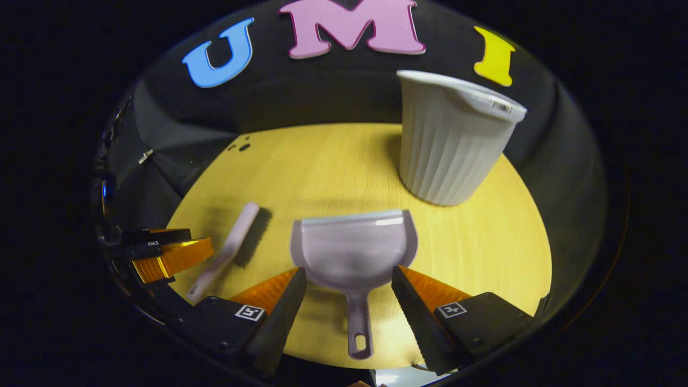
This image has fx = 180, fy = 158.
Next, the distance between the surface at [343, 98] and the surface at [470, 258].
Approx. 21.0 inches

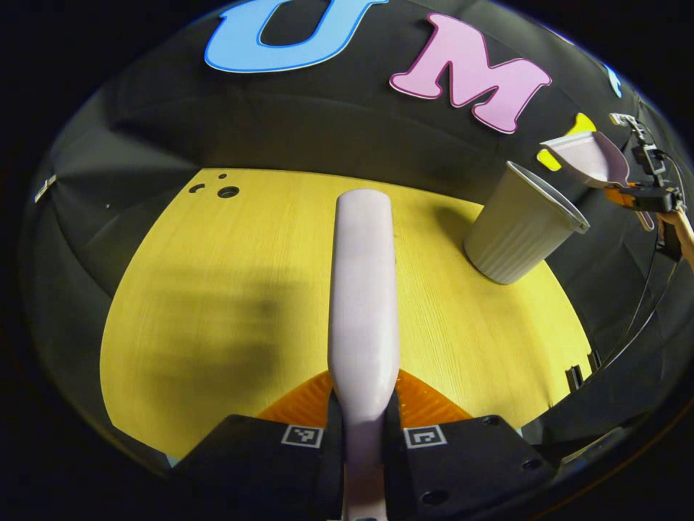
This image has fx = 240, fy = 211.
Next, the distance between the surface at [314, 341] and the surface at [267, 237].
Approx. 9.0 inches

